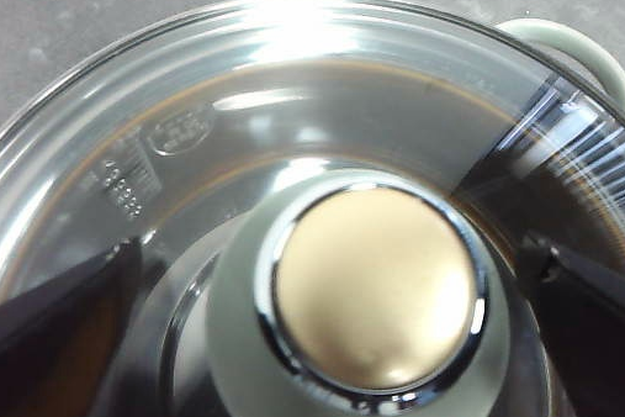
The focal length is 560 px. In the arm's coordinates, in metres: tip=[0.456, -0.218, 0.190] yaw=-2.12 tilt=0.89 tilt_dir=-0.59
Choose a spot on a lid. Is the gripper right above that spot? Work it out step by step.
Lid: at (233, 101)
Going straight down, the gripper lands at: (331, 253)
Offset right in the image ≈ -0.035 m
Offset up in the image ≈ 0.077 m
Image right, in the arm's axes = (cos(yaw), sin(yaw)) = (cos(-2.12), sin(-2.12)) = (-0.522, -0.853)
Image up, in the arm's axes = (-sin(yaw), cos(yaw)) = (0.853, -0.522)
Move = offset right * image right + offset up * image up = -0.035 * (-0.522, -0.853) + 0.077 * (0.853, -0.522) = (0.084, -0.010) m
New position = tip + move = (0.456, -0.218) + (0.084, -0.010) = (0.540, -0.228) m
Length of the move = sqrt(0.084^2 + (-0.010)^2) = 0.085 m
Lined up (within 0.02 m)? 0.085 >= 0.02, so no
